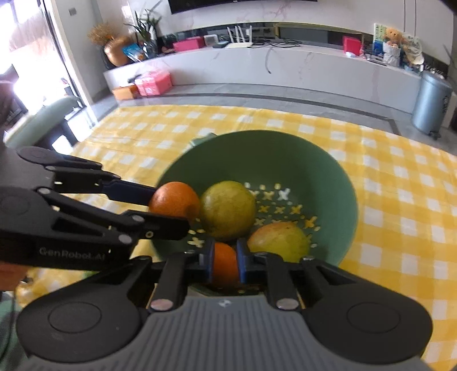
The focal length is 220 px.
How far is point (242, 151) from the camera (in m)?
0.265
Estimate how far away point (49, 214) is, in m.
0.080
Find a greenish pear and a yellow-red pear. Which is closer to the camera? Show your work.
Greenish pear: pixel (227, 210), depth ~ 21.4 cm
Yellow-red pear: pixel (278, 241), depth ~ 18.0 cm
Depths: 18.0 < 21.4
Closer to the camera: yellow-red pear
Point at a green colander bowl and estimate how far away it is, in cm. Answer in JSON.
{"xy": [286, 154], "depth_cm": 25.0}
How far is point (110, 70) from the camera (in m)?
1.888
